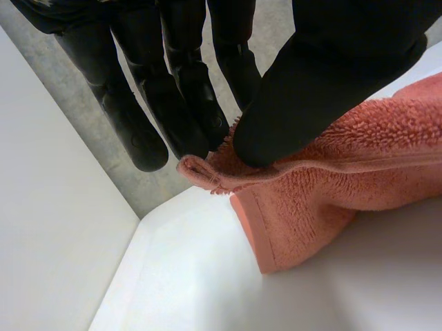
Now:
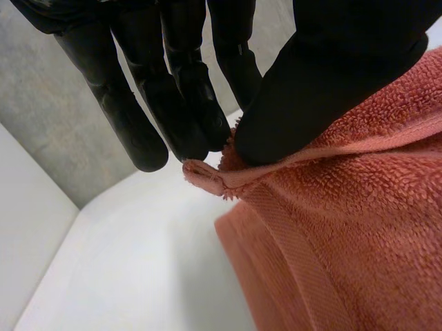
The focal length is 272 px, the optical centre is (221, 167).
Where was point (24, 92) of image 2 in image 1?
[105, 122]
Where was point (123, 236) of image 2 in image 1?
[181, 238]
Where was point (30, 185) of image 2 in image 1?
[106, 196]
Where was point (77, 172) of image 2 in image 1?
[139, 187]
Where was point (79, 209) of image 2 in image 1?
[140, 219]
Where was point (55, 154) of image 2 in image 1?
[124, 172]
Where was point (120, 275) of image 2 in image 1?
[181, 265]
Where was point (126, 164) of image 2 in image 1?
[179, 182]
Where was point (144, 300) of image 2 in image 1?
[202, 280]
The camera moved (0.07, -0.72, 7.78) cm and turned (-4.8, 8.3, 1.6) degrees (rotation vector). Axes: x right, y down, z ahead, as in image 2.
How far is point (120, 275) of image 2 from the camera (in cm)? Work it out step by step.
In image 1: (181, 265)
Lens distortion: small
Corrected for the turn = (181, 265) rotated by (4.8, -8.3, -1.6) degrees = (144, 244)
Shift in y = 244 − 275 = -31 px
Pixels from centre = 244 − 167 = 77 px
Depth = (focal length × move down − pixels from centre × move ahead) ÷ shift = (272 × (-0.72) − 77 × 7.78) ÷ (-31) = (-195.84 − 599.06) ÷ (-31) = -794.9 ÷ (-31) = 25.6 cm
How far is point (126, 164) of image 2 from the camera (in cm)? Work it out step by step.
In image 1: (179, 182)
Lens distortion: small
Corrected for the turn = (179, 182) rotated by (4.8, -8.3, -1.6) degrees = (138, 161)
Shift in x = 138 − 126 = 12 px
Pixels from centre = 138 − 221 = -83 px
Depth = (focal length × move right − pixels from centre × move ahead) ÷ shift = (272 × 0.07 − (-83) × 7.78) ÷ 12 = (19.04 − (-645.74)) ÷ 12 = 664.78 ÷ 12 = 55.4 cm
